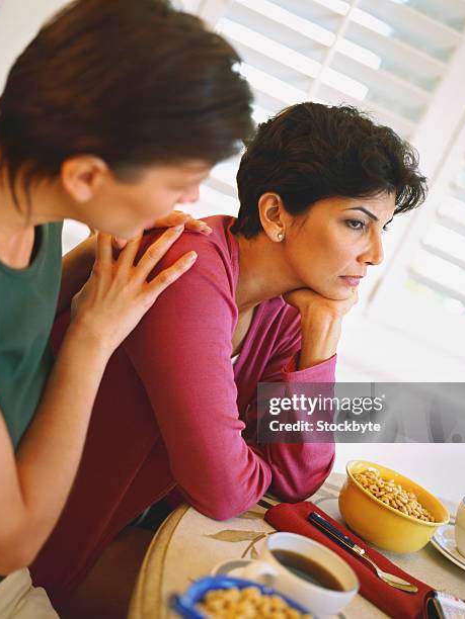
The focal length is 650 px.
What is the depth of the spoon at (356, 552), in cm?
95.3
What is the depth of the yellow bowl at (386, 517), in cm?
101.1
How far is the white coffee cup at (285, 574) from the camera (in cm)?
66.3
